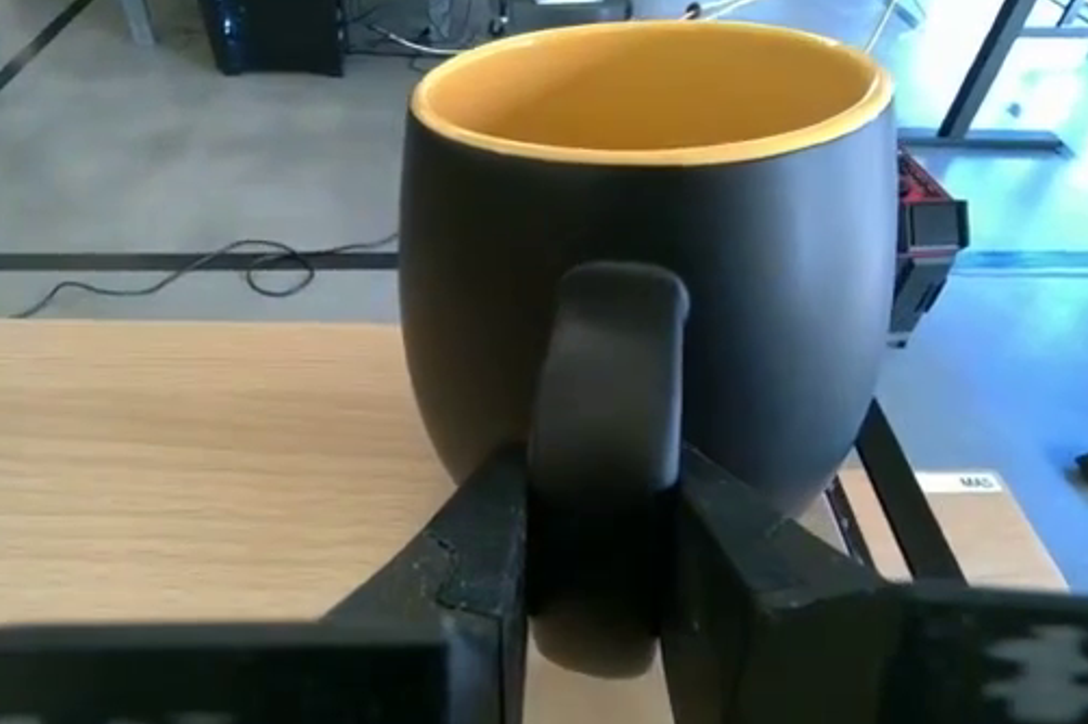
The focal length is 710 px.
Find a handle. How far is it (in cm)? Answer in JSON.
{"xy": [607, 408], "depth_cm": 8.9}
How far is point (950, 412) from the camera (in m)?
1.579
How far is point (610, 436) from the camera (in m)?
0.087
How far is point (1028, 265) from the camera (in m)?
1.969
